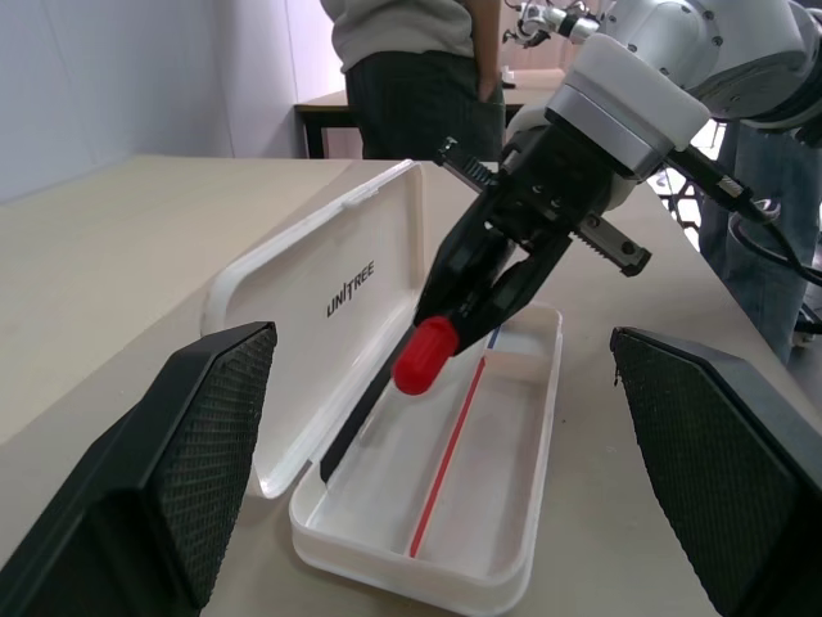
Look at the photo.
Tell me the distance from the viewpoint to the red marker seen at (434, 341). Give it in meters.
Approximately 0.210m.
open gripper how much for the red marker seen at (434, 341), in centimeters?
Approximately 1.7cm.
